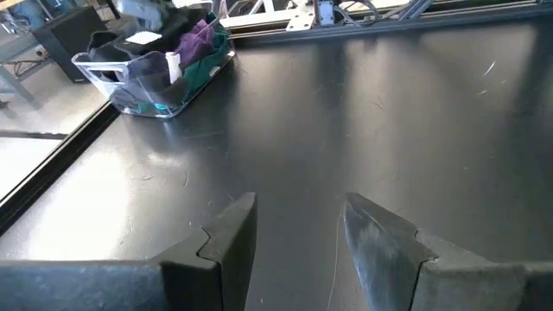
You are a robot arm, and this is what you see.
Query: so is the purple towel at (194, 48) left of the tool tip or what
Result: Yes.
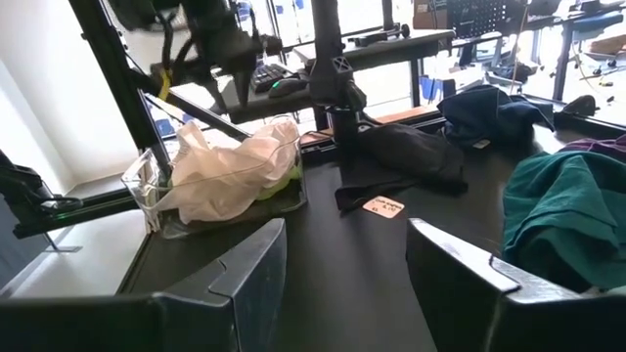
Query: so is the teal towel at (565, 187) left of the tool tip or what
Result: No.
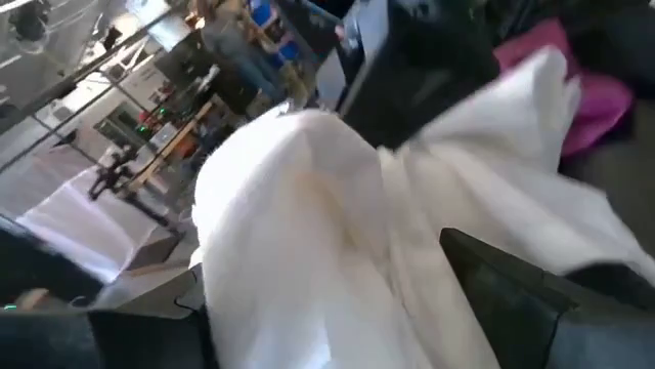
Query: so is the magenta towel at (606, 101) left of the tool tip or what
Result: No.
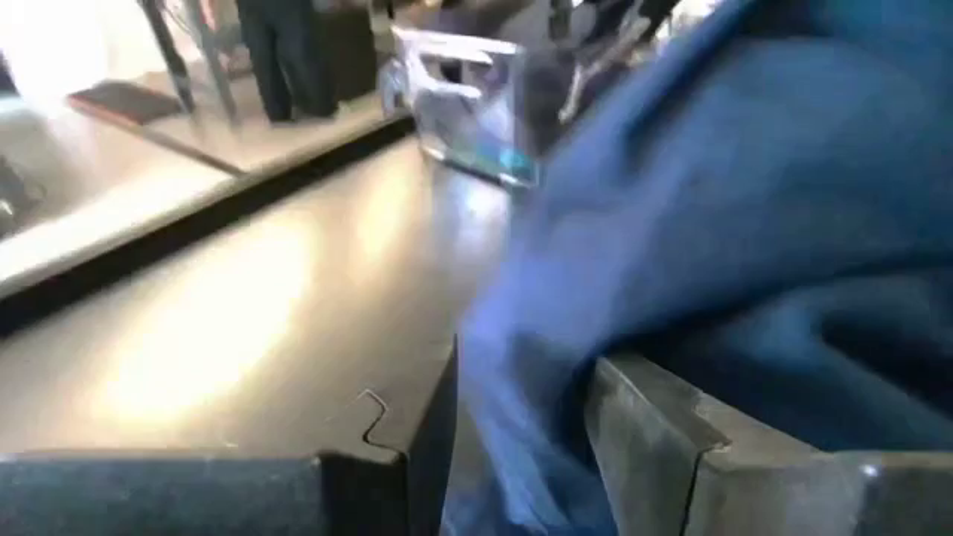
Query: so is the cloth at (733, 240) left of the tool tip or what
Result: No.
